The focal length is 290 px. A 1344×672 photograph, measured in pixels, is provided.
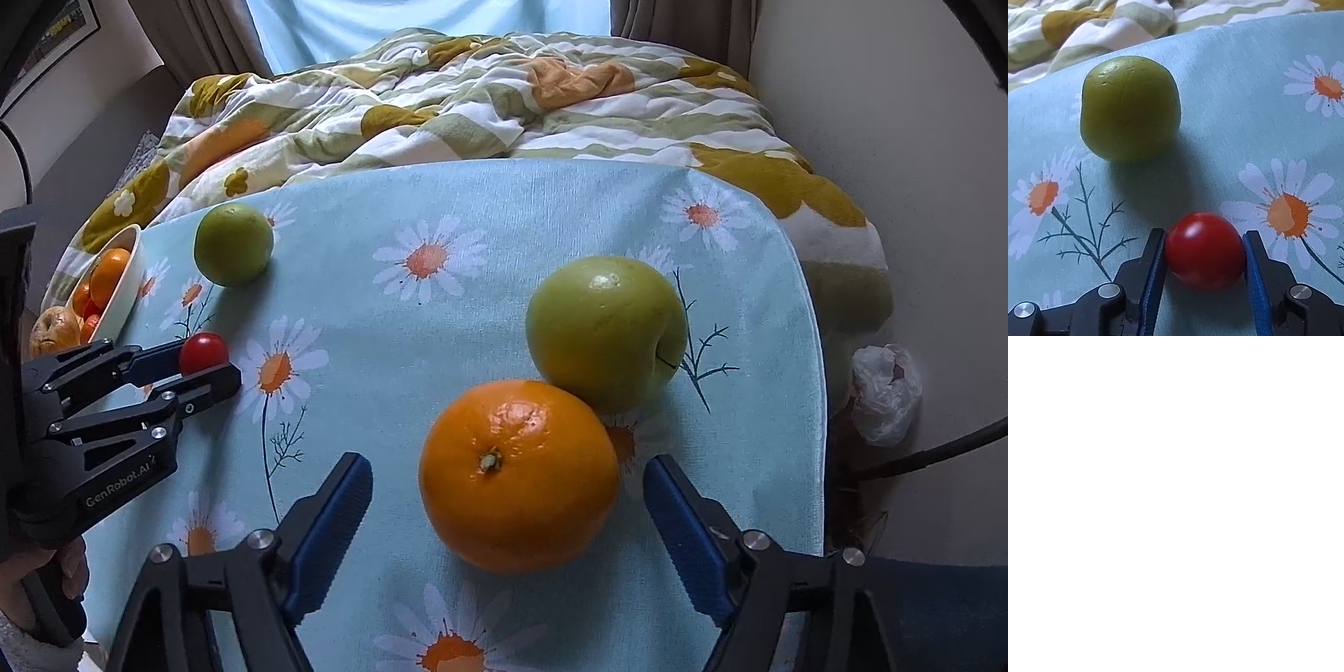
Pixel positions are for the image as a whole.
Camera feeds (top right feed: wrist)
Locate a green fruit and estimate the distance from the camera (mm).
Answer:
[1130,108], 122 mm

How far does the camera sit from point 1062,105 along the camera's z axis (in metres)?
0.19

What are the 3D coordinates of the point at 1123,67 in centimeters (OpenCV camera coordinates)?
(-2.4, -4.5, 12.3)

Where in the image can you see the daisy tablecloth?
(1301, 112)

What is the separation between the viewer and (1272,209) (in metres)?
0.13

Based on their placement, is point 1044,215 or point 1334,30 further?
point 1334,30

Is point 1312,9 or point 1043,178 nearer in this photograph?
point 1043,178

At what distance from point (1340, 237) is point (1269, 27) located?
17.1 cm

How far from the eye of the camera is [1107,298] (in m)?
0.08

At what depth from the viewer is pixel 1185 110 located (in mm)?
170

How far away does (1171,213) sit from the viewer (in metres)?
0.14

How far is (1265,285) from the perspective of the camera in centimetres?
8.1

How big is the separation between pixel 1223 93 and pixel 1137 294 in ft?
0.43

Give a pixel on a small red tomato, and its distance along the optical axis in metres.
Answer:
(1205,249), 0.102 metres

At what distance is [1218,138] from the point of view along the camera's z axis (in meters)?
0.16

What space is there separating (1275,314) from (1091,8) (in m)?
0.75

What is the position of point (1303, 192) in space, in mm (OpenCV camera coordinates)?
(64, 13, 135)

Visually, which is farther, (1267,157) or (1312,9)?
(1312,9)

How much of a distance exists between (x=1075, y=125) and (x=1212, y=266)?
12.4 centimetres

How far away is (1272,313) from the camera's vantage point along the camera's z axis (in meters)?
0.07
